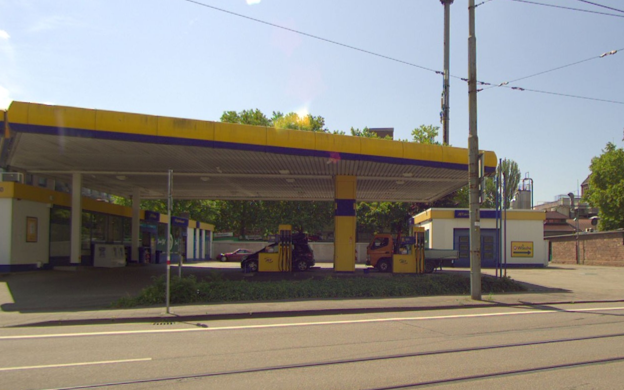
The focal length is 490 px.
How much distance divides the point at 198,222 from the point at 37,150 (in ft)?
87.7

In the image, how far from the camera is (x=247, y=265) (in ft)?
78.6

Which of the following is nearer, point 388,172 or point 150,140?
point 150,140

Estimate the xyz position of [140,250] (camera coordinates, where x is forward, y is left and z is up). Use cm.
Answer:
(3096, 1028, -331)

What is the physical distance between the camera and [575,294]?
15.7 m

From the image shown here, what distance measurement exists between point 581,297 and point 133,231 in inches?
996

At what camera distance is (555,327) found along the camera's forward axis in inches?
345

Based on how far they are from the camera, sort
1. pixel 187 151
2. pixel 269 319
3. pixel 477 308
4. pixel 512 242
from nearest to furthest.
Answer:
pixel 269 319 < pixel 477 308 < pixel 187 151 < pixel 512 242

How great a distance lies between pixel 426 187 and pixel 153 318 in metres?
21.9

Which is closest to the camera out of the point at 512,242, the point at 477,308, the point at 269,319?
the point at 269,319

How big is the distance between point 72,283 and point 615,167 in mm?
46329

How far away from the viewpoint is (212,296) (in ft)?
47.8

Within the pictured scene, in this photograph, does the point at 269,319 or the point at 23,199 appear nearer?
the point at 269,319

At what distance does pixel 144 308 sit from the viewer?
39.7ft

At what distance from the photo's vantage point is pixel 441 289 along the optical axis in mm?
16571

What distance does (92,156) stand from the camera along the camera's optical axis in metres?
21.9

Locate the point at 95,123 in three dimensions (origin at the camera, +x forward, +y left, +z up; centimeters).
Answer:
(1659, 674, 212)

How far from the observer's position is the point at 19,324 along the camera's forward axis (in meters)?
10.1

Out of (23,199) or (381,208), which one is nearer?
(23,199)

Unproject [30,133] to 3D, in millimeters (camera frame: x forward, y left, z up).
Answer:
(17866, 9361, 1920)

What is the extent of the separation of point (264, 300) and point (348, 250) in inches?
400

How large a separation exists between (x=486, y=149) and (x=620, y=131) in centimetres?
3839

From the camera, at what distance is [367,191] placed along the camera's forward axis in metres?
33.1
